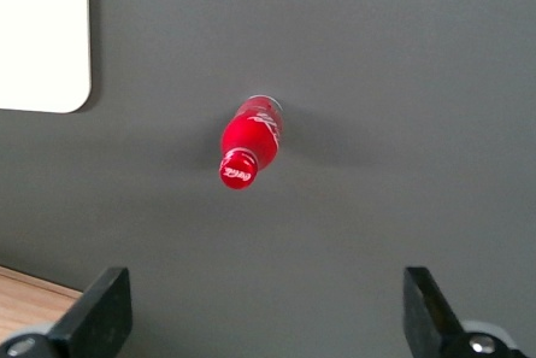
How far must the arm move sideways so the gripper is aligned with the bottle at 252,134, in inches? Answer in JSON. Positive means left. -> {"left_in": 1.0}
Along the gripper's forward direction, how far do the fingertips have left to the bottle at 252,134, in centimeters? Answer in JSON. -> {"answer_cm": 24.7}
